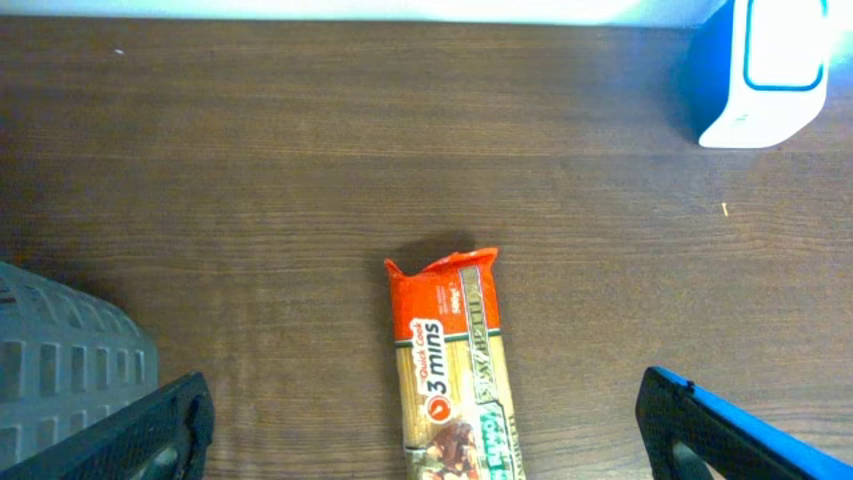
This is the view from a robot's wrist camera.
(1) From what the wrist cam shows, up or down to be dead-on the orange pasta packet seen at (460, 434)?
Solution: down
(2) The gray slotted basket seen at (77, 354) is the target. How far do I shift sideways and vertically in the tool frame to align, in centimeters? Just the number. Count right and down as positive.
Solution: (-18.9, 8.5)
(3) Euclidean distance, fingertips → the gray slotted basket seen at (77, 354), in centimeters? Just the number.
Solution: 23.5
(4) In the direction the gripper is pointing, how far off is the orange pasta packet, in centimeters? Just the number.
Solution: 14.8
